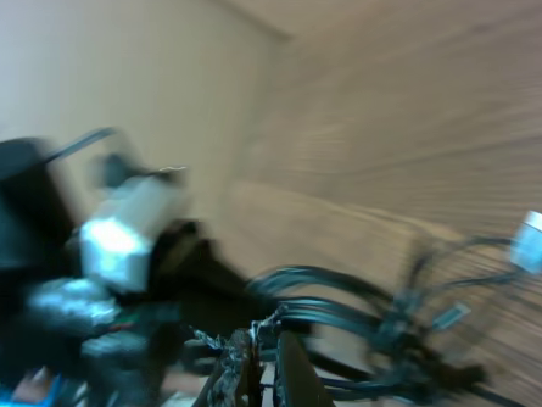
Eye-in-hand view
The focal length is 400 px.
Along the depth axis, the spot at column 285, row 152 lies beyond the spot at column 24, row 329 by 513 mm.
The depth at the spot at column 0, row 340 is 249 mm.
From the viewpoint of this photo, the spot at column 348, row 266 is 467 mm away.
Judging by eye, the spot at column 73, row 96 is 868 mm from the camera.
